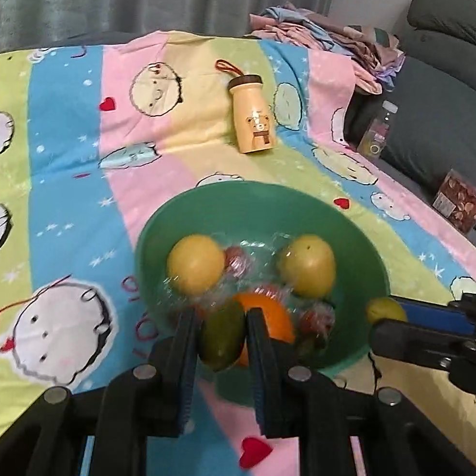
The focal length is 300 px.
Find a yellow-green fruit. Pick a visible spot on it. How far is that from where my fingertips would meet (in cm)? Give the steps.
Where the fingertips would meet: pixel (225, 319), depth ≈ 13.1 cm
Yellow-green fruit: pixel (196, 258), depth ≈ 25.2 cm
Forward = object depth − fingertip depth = 25.2 − 13.1 = 12.1 cm
Right of the fingertips ≈ -2.5 cm
Down from the fingertips ≈ -2.1 cm
Straight-line distance = √(forward² + right² + down²) = √(12.1² + (-2.5)² + (-2.1)²) = 12.5 cm
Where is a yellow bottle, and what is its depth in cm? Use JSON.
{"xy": [255, 130], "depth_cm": 47.5}
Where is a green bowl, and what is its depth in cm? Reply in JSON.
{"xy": [234, 210], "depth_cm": 30.1}
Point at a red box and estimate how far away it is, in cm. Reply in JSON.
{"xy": [459, 202], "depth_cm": 50.3}
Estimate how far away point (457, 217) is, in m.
0.520
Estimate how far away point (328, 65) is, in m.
0.572
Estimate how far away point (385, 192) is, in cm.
53.3
